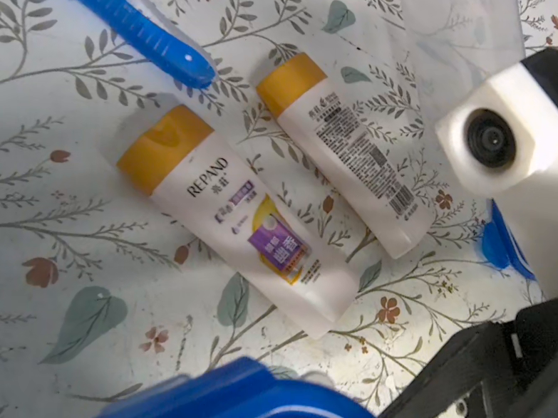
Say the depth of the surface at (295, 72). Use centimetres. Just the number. 27
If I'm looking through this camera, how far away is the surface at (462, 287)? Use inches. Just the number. 12
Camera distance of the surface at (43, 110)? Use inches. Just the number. 9
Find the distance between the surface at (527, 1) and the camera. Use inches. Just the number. 17
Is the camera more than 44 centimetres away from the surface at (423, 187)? nope
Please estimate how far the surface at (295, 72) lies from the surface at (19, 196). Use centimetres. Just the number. 14
